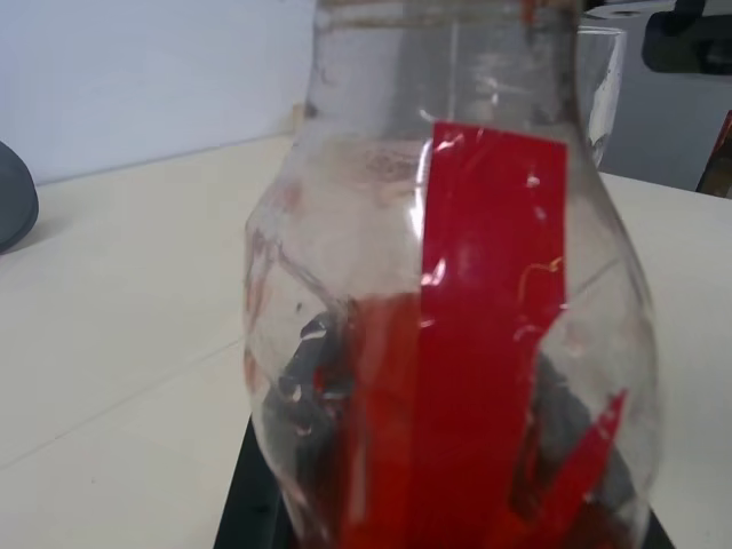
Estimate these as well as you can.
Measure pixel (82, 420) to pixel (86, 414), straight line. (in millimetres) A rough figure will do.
~4 mm
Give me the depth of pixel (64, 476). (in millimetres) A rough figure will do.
Depth: 199 mm.
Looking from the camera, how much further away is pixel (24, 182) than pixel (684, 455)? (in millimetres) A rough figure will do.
Pixel (24, 182) sits 133 mm further back.
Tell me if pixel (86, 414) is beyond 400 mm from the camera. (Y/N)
N
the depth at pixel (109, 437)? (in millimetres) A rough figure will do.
Somewhere near 217 mm.
